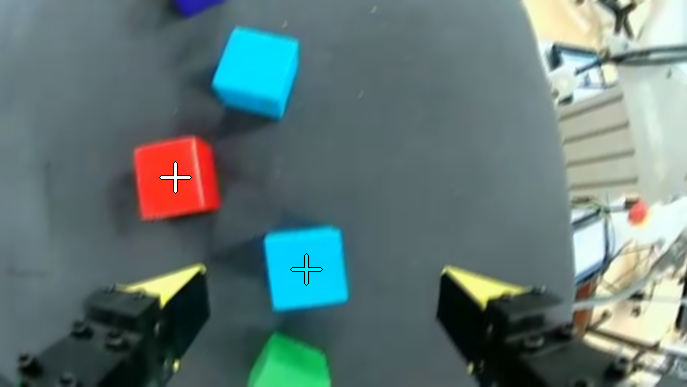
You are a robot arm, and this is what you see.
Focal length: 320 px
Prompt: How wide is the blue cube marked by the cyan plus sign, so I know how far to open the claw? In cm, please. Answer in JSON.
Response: {"value_cm": 3.2}

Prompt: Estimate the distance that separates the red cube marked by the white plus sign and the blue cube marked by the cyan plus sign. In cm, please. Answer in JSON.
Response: {"value_cm": 6.4}

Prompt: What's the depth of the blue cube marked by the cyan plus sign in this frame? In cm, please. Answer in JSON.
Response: {"value_cm": 12.2}

